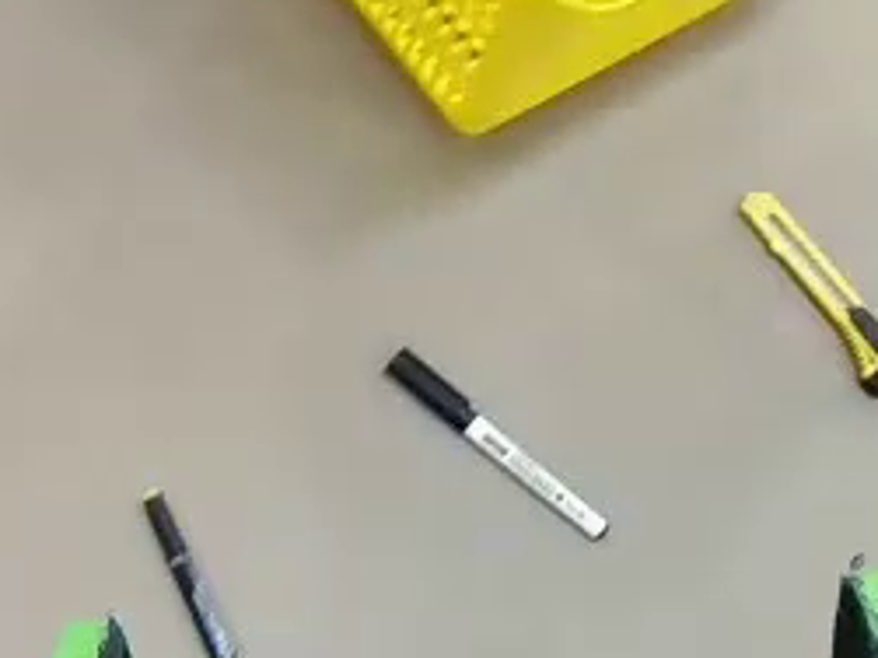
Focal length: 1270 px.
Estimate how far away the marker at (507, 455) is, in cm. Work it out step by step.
Real span ≈ 13.7 cm
Endpoints: (393, 357), (601, 535)
Apparent span = sqrt((601 - 393)^2 + (535 - 357)^2) = 274 px
Distance from the camera = focal length * real span / apparent span = 1270 * 13.7 / 274 = 63.5 cm
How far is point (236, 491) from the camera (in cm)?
57.9
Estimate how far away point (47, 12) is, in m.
0.664
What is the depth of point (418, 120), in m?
0.700
